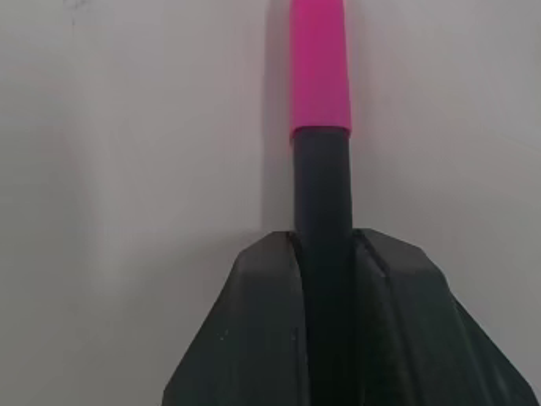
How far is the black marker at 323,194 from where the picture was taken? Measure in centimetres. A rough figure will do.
It's roughly 10 centimetres from the lens.
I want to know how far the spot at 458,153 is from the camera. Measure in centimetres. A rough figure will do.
Its depth is about 12 centimetres.
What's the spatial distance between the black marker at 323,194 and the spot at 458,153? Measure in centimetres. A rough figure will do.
That's roughly 4 centimetres.
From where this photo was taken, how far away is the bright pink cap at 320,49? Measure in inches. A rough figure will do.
4 inches from the camera.
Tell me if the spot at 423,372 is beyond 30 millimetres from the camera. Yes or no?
yes
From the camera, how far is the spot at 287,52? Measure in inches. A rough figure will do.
Depth: 5 inches.
